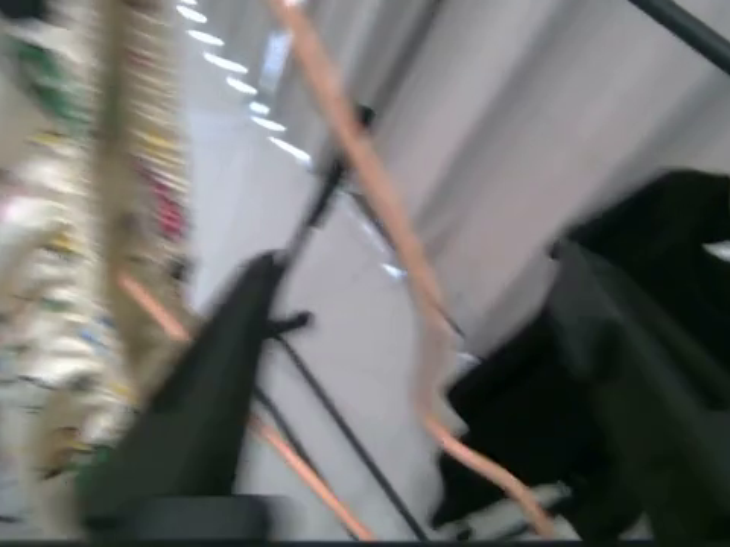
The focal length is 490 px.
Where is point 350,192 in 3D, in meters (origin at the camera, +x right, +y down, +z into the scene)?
(-0.054, -0.317, 1.932)

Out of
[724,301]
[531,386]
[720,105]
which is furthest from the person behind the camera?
[720,105]

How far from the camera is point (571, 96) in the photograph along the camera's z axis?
1.268 m

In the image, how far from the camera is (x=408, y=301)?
1722 millimetres

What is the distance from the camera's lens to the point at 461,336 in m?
1.676

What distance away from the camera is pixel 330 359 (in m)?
1.428

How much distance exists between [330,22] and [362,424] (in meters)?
1.369

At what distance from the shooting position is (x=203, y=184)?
1669 mm

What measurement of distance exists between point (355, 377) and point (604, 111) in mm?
971

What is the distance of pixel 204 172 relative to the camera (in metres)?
1.711

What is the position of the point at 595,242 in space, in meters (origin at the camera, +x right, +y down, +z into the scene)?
(0.368, -0.049, 0.771)

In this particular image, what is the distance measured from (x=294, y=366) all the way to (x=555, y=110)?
998 mm

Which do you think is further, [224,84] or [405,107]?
[224,84]

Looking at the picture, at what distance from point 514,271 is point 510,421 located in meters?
0.822

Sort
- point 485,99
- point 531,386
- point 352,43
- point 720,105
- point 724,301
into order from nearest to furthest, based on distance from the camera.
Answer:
point 724,301 → point 531,386 → point 720,105 → point 485,99 → point 352,43

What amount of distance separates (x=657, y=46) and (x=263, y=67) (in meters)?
1.489

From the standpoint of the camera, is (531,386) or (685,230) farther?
(531,386)

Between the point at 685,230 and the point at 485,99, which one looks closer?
the point at 685,230

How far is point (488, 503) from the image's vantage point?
79.0 centimetres

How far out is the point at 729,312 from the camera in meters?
0.500

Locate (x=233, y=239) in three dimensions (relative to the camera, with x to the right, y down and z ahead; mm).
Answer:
(-415, -107, 1571)

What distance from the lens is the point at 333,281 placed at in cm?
164.1

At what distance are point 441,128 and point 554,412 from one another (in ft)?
3.718
